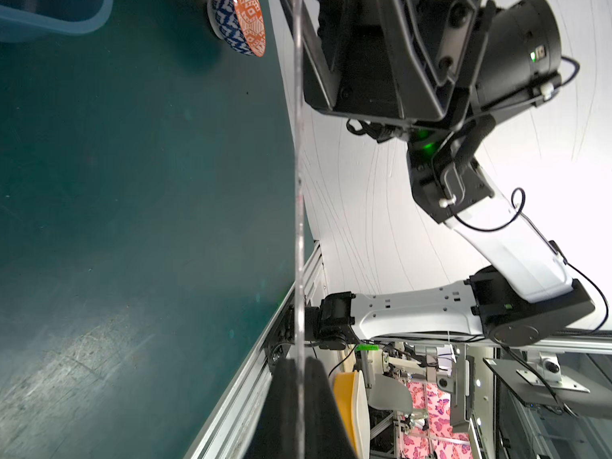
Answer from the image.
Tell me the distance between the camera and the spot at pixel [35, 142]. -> ~18.7cm
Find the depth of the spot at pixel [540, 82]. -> ~19.3cm
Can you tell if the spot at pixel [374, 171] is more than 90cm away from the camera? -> No
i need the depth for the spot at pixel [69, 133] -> ~20.7cm
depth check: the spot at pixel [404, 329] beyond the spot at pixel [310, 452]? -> Yes
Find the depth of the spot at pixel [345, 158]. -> ~71.0cm
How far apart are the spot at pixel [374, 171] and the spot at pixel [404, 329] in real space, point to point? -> ~38.3cm
